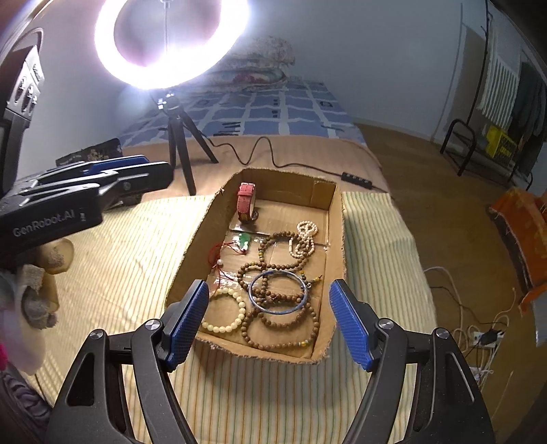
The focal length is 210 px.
In the comparison between the point at column 390, row 314 and the point at column 236, row 163, the closer to the camera is the point at column 390, row 314.
In terms of distance to the camera, between the point at column 243, row 83 and the point at column 299, row 123 the larger belongs to the point at column 243, row 83.
Weighing the point at column 150, row 286 against the point at column 195, row 96 for camera distance, the nearer is the point at column 150, row 286.
